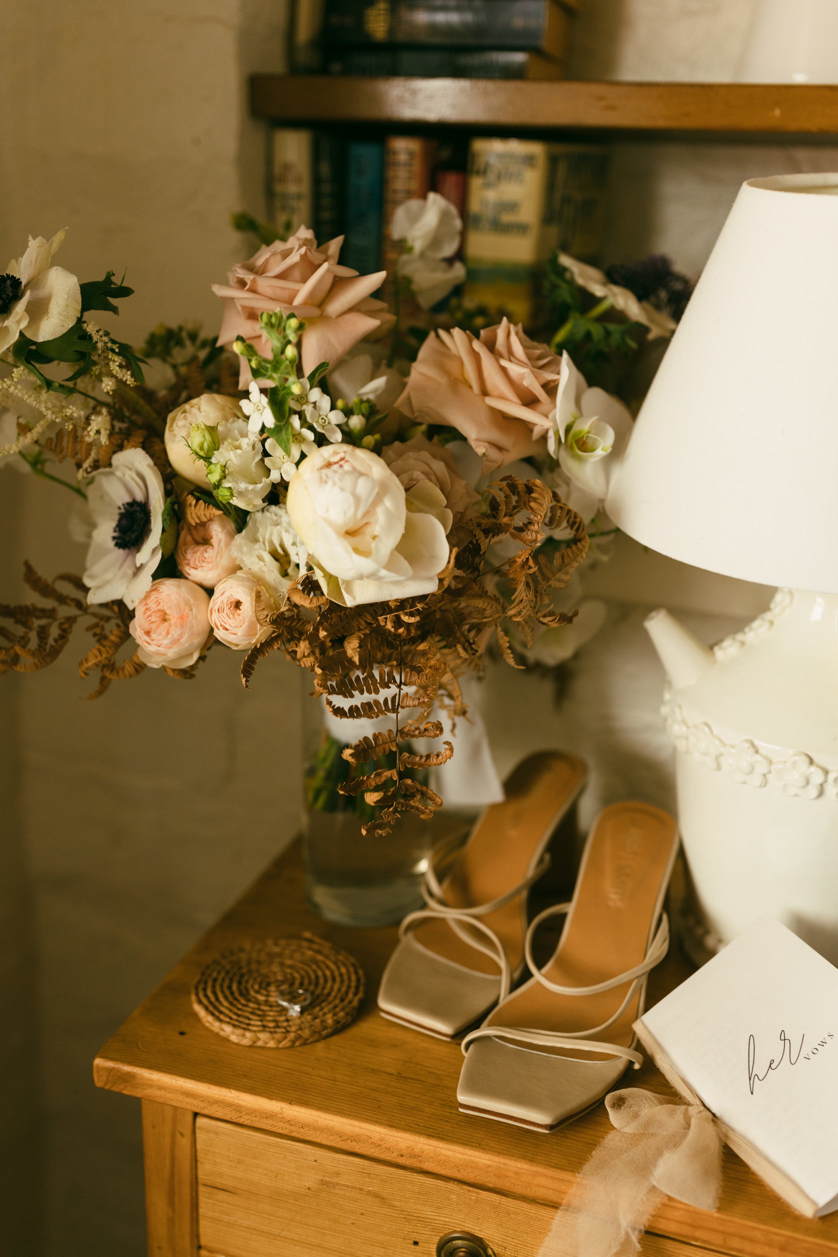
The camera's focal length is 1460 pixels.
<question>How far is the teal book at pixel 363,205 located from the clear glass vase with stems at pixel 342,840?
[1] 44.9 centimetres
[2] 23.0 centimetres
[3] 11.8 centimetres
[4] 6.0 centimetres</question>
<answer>1</answer>
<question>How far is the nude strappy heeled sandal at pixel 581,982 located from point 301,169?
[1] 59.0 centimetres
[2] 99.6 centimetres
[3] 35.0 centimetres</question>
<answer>1</answer>
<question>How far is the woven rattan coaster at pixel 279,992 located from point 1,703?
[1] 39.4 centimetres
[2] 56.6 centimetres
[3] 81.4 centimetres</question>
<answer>1</answer>
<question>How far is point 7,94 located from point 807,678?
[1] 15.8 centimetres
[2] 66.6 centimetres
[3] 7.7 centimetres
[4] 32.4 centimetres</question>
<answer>2</answer>
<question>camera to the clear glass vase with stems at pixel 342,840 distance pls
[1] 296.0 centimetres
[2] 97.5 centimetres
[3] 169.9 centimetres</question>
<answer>2</answer>
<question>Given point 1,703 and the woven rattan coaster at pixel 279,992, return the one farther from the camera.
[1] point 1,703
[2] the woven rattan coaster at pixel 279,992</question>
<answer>1</answer>
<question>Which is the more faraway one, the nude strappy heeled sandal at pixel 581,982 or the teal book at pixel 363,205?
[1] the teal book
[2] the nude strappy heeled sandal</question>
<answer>1</answer>
